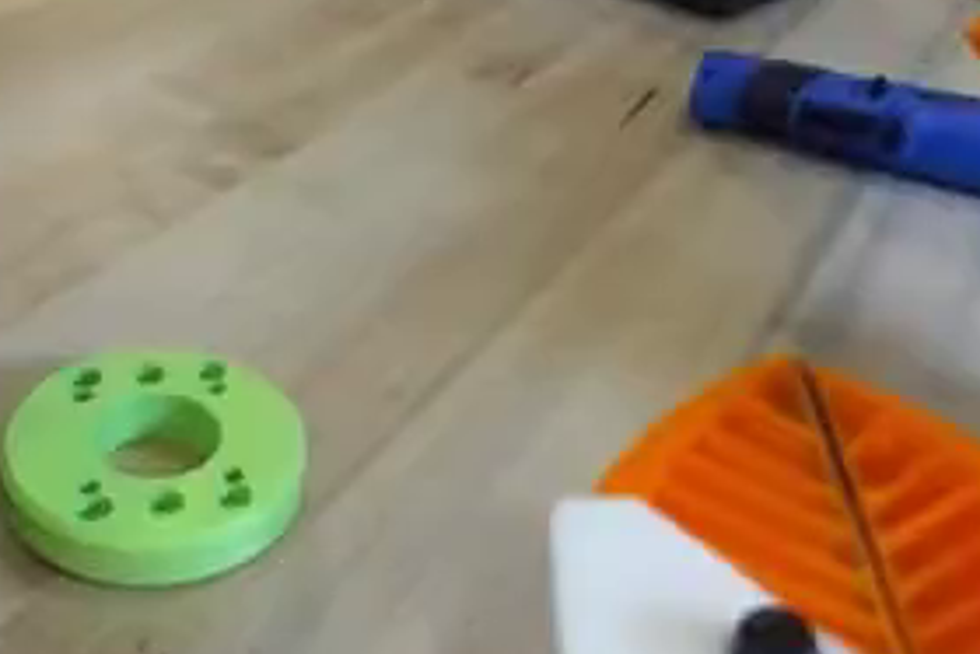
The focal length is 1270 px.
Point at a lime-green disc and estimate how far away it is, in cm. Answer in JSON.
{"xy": [152, 445], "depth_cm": 40.1}
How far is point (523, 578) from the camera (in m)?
0.383
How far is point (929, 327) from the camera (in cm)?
53.3
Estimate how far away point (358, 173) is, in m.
0.565
